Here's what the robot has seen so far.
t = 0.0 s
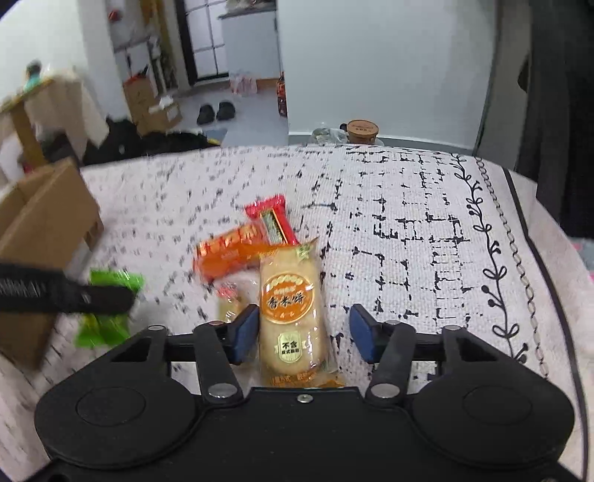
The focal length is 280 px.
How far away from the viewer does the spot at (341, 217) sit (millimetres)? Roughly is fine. 221 mm
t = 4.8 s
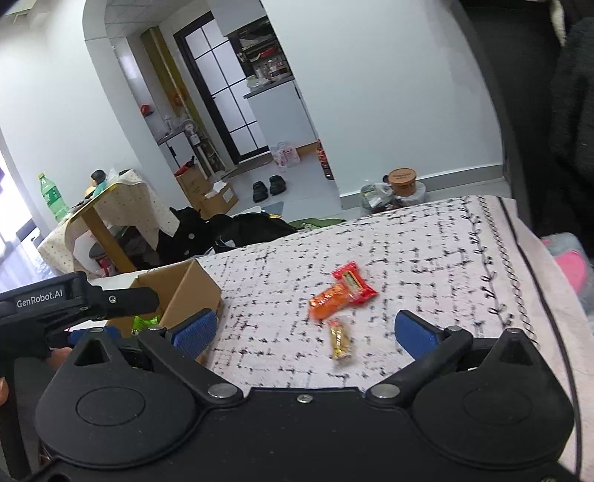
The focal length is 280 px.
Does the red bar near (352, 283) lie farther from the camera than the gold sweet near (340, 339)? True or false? True
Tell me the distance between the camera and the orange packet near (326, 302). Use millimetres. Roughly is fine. 327 mm
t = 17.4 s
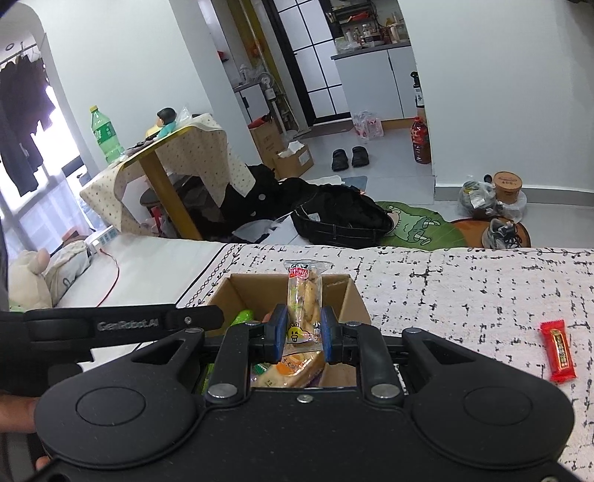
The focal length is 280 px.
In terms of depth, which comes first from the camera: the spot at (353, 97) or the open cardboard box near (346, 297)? The open cardboard box near (346, 297)
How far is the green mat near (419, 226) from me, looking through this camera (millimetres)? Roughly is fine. 1133 mm
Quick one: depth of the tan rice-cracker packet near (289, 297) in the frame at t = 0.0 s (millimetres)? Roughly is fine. 133 mm
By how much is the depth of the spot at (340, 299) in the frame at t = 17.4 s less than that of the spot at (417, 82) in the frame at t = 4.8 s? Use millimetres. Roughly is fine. 757 mm
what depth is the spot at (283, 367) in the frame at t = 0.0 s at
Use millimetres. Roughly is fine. 114 mm
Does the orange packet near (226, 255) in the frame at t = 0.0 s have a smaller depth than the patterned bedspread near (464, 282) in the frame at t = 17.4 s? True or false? True
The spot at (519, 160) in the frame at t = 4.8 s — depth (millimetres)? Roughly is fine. 229 mm
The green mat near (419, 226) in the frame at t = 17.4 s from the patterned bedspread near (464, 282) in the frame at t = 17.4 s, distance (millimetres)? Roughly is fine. 894 mm
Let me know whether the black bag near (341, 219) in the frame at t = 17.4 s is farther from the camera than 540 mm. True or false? True
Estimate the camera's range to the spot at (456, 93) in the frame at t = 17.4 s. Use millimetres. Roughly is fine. 906 mm
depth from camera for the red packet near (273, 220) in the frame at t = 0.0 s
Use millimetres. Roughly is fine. 214 mm
